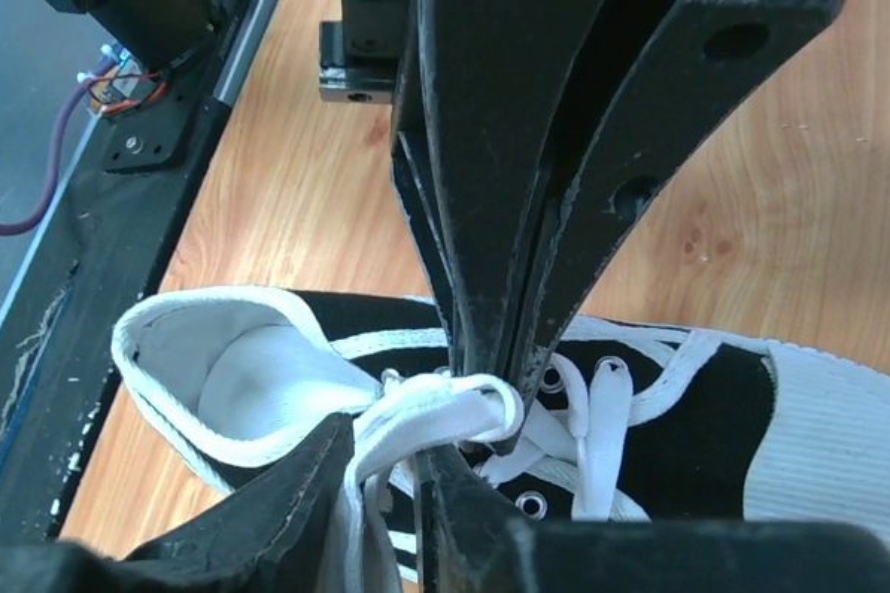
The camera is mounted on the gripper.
Along the tool axis, the shoe sits beyond the tool tip by 0.01 meters.
Centering the tool tip on the shoe calls for a sideways translation of 0.08 meters right.
